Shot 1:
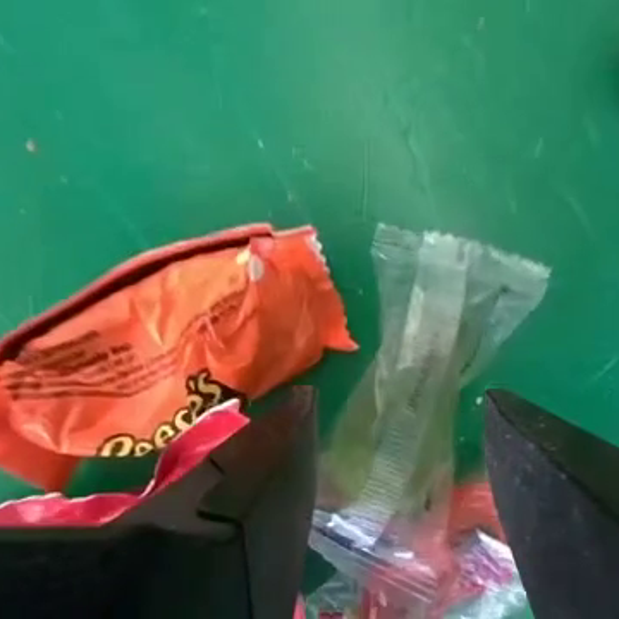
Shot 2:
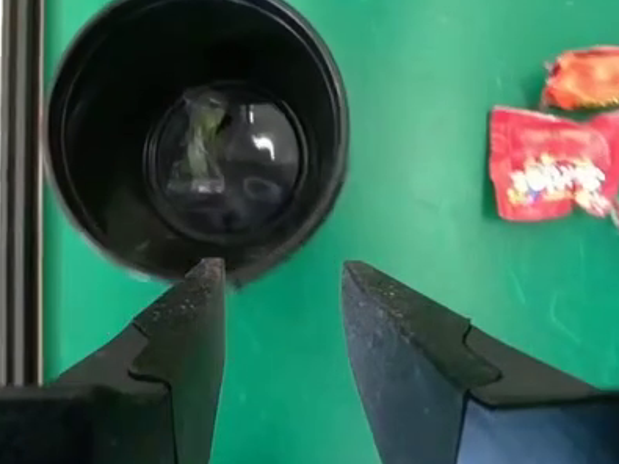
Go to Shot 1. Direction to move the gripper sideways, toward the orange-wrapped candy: left.
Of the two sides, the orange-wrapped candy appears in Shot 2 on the right.
